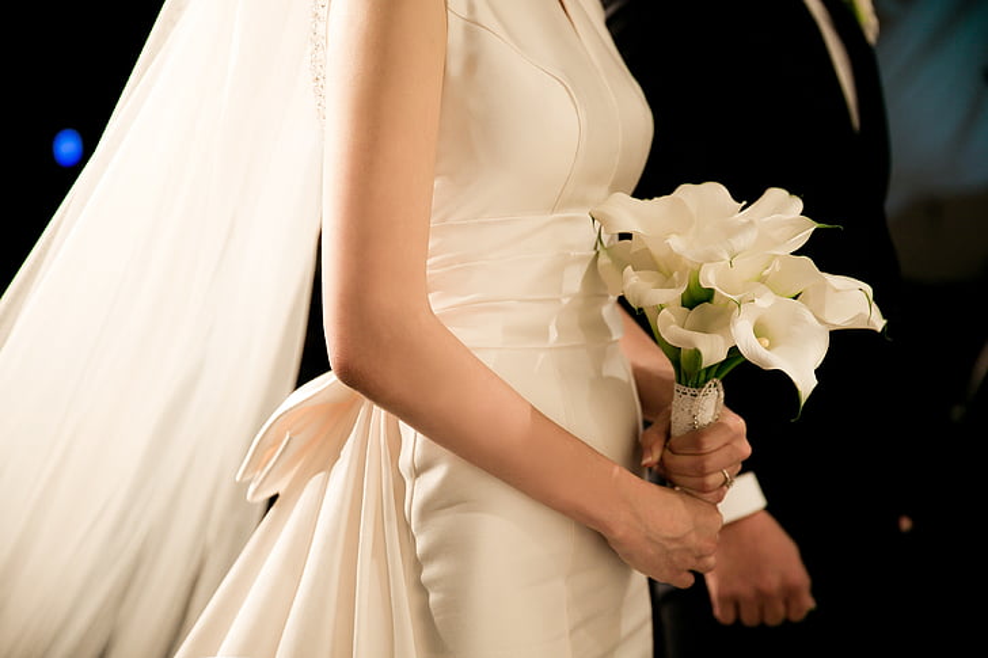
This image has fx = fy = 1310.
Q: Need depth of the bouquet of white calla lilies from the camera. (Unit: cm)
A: 99.5
